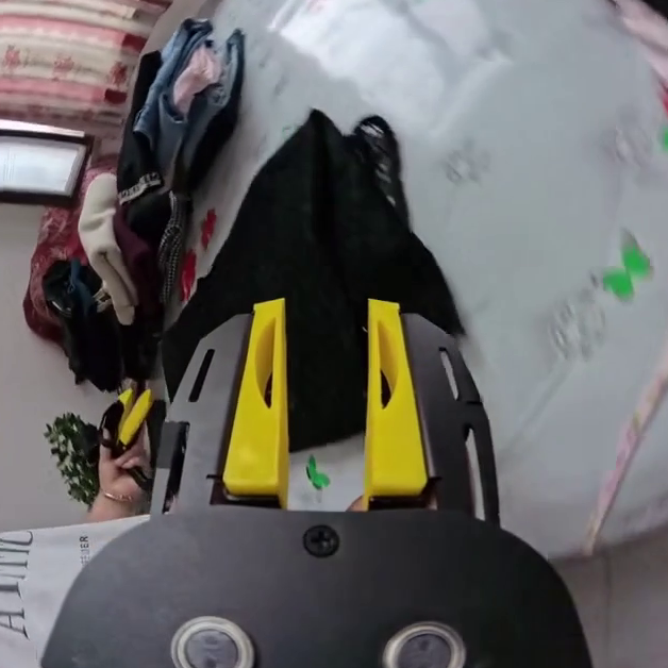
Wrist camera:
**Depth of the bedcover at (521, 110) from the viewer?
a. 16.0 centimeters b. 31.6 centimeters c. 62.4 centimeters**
a. 16.0 centimeters

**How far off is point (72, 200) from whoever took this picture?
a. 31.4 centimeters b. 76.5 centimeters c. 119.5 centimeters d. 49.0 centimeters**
c. 119.5 centimeters

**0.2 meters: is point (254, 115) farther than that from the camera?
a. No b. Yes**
b. Yes

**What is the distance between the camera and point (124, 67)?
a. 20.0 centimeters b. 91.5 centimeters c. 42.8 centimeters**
b. 91.5 centimeters

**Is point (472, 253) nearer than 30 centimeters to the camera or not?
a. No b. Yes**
b. Yes

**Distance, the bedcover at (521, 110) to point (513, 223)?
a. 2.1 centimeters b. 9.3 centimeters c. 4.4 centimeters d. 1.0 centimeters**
b. 9.3 centimeters

